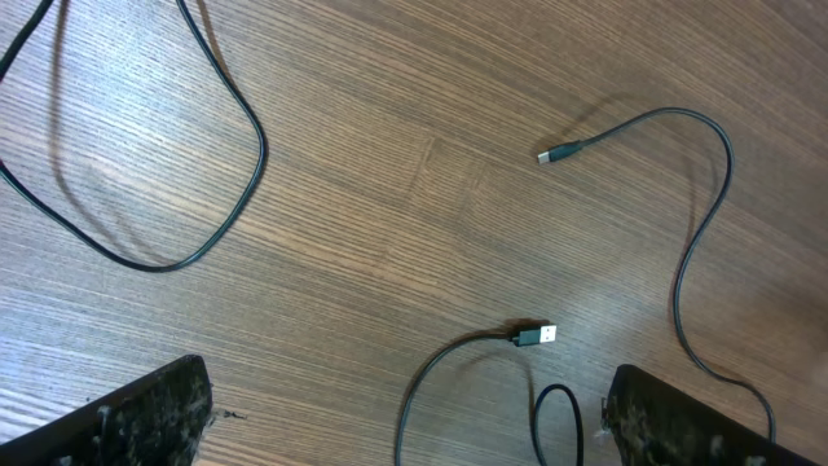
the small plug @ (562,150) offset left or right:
right by 10cm
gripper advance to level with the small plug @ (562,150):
20cm
